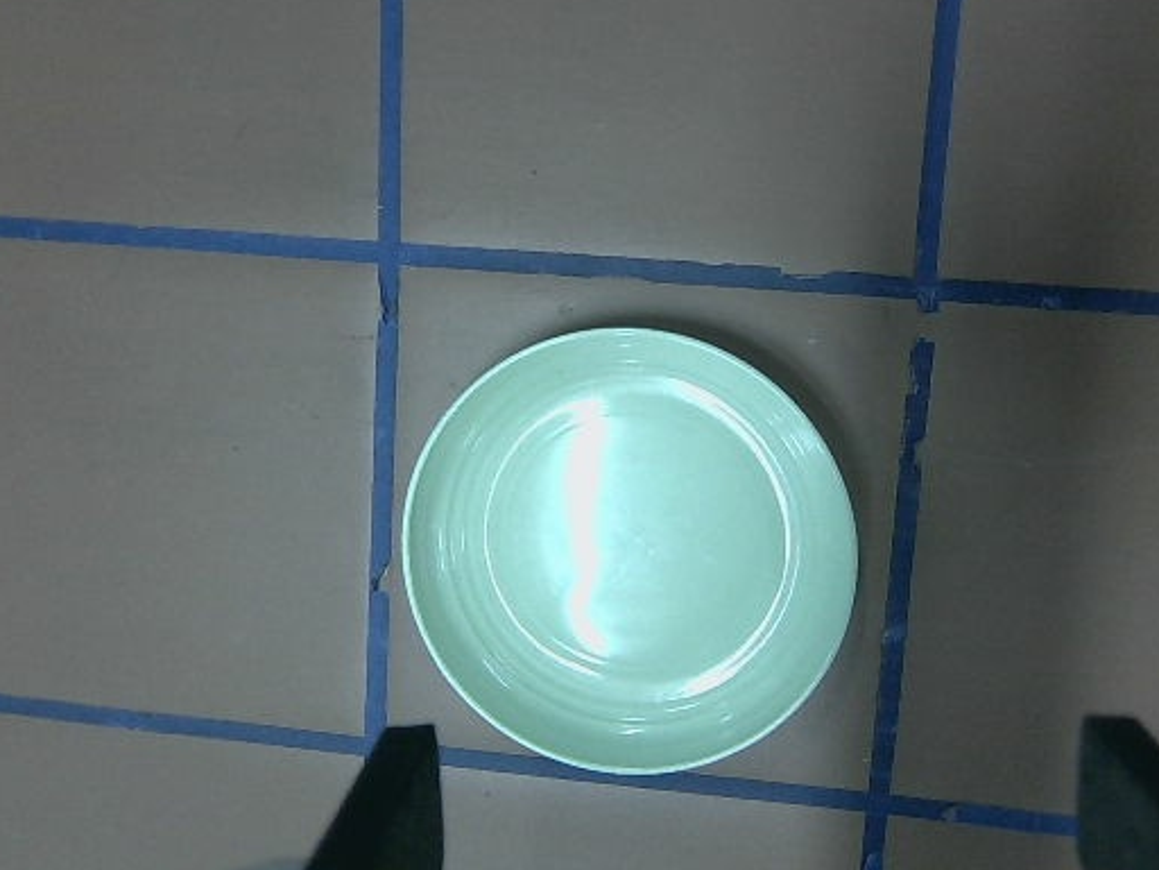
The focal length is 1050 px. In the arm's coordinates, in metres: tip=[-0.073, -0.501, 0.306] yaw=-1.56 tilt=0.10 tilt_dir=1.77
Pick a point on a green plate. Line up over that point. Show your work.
Green plate: pixel (630, 547)
Going straight down, the gripper lands at: (768, 410)
Gap right in the image ≈ -0.064 m
Gap up in the image ≈ -0.065 m
Image right, in the arm's axes = (cos(yaw), sin(yaw)) = (cos(-1.56), sin(-1.56)) = (0.011, -1.000)
Image up, in the arm's axes = (-sin(yaw), cos(yaw)) = (1.000, 0.011)
Move = gap right × image right + gap up × image up = -0.064 × (0.011, -1.000) + (-0.065) × (1.000, 0.011) = (-0.066, 0.063) m
Goal = tip + move = (-0.073, -0.501) + (-0.066, 0.063) = (-0.139, -0.438) m
Distance to move = √((-0.066)² + 0.063²) = 0.091 m
Lined up already (within 0.02 m)? 0.091 ≥ 0.02, so no
